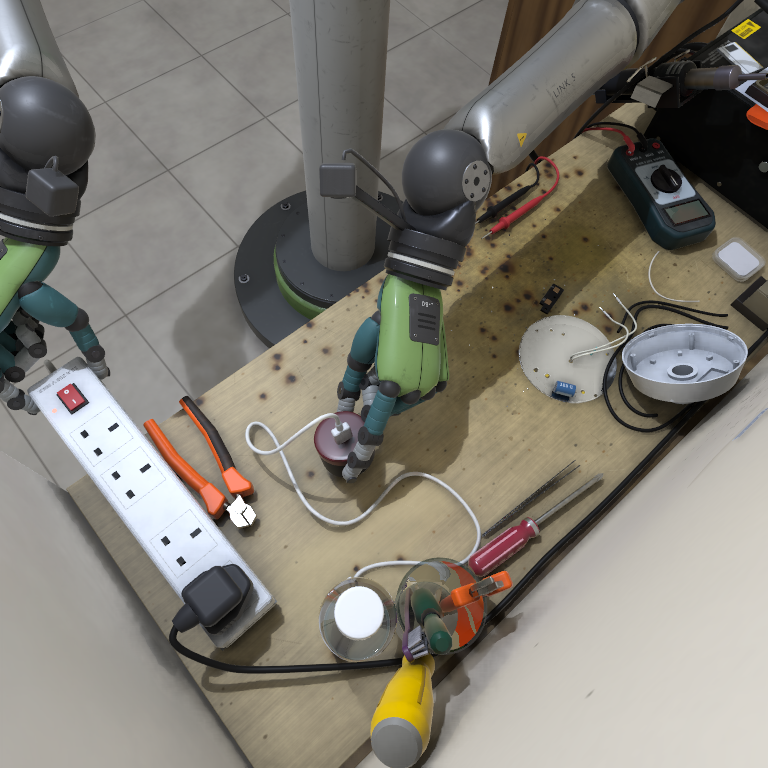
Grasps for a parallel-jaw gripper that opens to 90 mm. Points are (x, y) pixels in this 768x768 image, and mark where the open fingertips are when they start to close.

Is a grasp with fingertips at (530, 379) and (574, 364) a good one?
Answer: No

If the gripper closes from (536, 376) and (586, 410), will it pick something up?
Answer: Yes

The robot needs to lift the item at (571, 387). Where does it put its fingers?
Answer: [[560, 406], [564, 377]]

